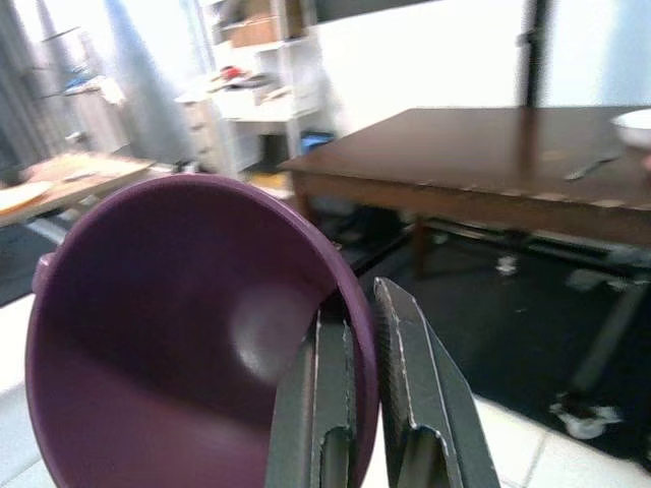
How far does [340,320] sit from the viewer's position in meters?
0.079

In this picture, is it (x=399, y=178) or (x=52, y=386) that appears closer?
(x=52, y=386)

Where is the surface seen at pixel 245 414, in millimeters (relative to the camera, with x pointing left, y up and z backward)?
(27, -56, -134)

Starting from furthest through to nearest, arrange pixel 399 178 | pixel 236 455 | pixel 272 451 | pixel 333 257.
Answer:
pixel 399 178 > pixel 236 455 > pixel 333 257 > pixel 272 451

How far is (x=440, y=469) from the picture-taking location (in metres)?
0.061

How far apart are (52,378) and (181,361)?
37mm

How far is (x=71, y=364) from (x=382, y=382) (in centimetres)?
8.5

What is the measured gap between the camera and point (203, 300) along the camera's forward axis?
13.4 cm

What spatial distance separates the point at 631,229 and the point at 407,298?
626 mm

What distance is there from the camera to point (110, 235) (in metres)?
0.102

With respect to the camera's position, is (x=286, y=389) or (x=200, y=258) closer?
(x=286, y=389)

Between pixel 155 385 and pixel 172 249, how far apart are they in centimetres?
4.5

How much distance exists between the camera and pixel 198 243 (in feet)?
0.399

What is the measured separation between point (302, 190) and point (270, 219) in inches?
34.34

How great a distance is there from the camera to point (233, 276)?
0.132 metres

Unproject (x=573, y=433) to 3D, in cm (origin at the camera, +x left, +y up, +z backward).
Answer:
(-58.4, -46.0, -98.3)

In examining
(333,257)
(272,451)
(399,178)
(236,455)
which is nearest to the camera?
(272,451)

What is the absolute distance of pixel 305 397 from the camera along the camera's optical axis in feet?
0.221

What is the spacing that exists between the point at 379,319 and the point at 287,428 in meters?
0.029

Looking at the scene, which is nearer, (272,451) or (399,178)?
(272,451)

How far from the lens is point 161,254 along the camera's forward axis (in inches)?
4.66

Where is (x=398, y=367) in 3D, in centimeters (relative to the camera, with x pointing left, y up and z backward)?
(-1.2, -2.2, -7.2)

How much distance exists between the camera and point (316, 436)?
6.1 cm
